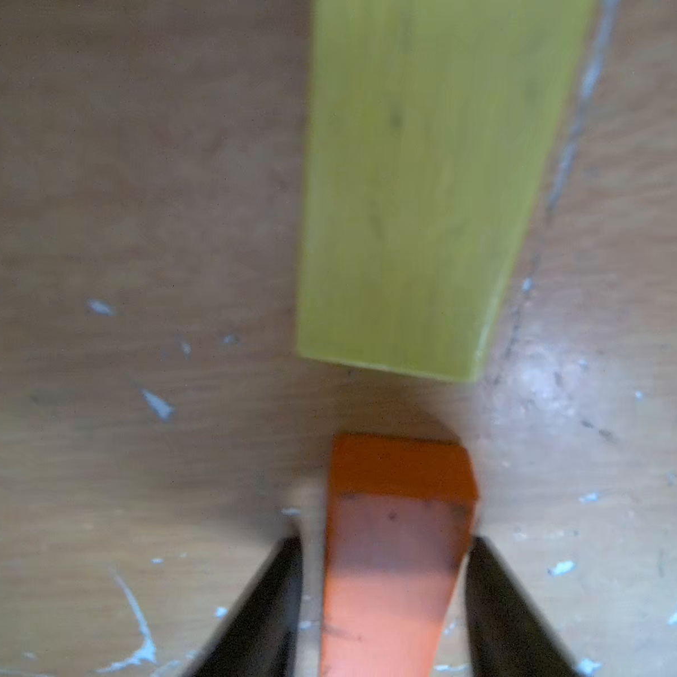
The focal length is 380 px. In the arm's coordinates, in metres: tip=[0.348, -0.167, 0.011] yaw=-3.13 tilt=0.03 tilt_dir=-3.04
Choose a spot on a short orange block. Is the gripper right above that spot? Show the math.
Short orange block: at (399, 528)
Where the gripper would land: (376, 557)
Gap right in the image ≈ 0.004 m
Gap up in the image ≈ 0.025 m
Image right, in the arm's axes = (cos(yaw), sin(yaw)) = (cos(-3.13), sin(-3.13)) = (-1.000, -0.012)
Image up, in the arm's axes = (-sin(yaw), cos(yaw)) = (0.012, -1.000)
Move = gap right × image right + gap up × image up = 0.004 × (-1.000, -0.012) + 0.025 × (0.012, -1.000) = (-0.004, -0.025) m
Goal = tip + move = (0.348, -0.167) + (-0.004, -0.025) = (0.344, -0.192) m
Distance to move = √((-0.004)² + (-0.025)²) = 0.025 m
Lined up (within 0.02 m)? 0.025 ≥ 0.02, so no
